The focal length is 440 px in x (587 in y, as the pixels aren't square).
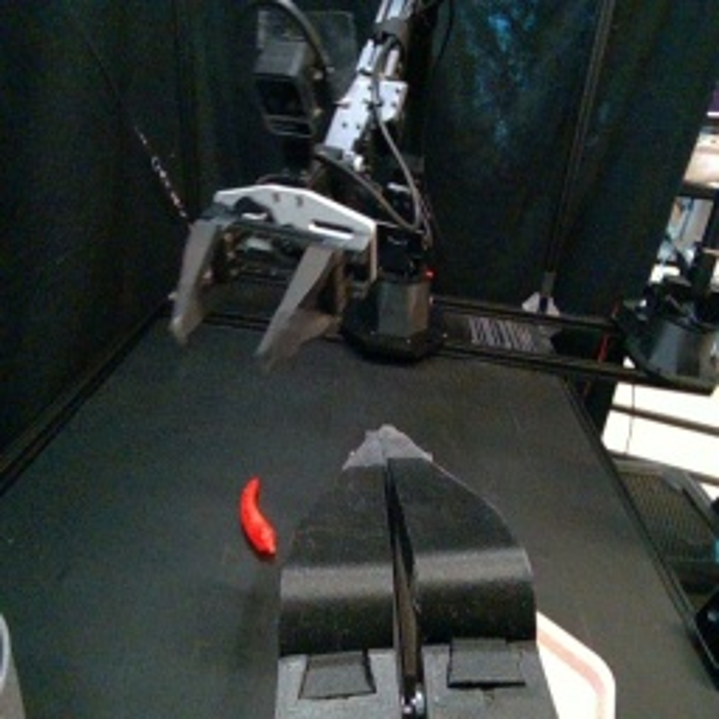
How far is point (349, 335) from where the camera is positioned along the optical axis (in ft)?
2.36

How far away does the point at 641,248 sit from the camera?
0.80 m

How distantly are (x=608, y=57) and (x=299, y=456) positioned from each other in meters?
0.73

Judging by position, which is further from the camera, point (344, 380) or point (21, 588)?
point (344, 380)

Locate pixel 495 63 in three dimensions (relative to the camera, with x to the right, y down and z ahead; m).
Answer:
(0.240, -0.391, 0.769)

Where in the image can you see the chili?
(259, 518)

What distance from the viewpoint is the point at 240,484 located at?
18.60 inches

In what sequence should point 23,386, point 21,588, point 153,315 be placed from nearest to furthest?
point 21,588, point 23,386, point 153,315

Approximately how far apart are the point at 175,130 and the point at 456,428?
63.8cm

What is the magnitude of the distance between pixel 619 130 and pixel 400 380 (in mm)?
556

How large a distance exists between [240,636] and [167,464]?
0.20m

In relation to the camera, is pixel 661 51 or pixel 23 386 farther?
pixel 661 51

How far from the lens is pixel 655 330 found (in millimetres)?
683

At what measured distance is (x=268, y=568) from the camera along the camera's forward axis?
15.56 inches

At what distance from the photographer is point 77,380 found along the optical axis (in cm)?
57.5

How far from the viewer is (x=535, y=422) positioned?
0.59 m

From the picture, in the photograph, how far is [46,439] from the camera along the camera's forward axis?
0.50 metres

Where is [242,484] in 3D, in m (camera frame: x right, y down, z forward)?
(-0.126, 0.101, 0.473)
